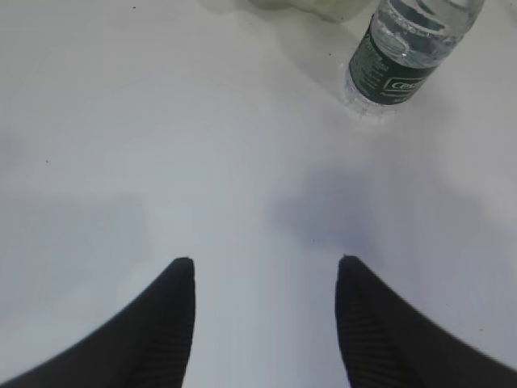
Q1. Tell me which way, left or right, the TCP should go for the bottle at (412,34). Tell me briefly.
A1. Right, I think.

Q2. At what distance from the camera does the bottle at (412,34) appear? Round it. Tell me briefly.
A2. The depth is 26 centimeters.

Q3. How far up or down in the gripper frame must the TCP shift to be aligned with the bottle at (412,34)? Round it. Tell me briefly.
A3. Offset is 7 centimeters up.

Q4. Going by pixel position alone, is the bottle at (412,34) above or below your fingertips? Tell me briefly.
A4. The bottle at (412,34) appears above the fingertips in the image.

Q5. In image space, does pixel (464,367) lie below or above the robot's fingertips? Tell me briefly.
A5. Pixel (464,367) appears below the robot's fingertips in the picture.

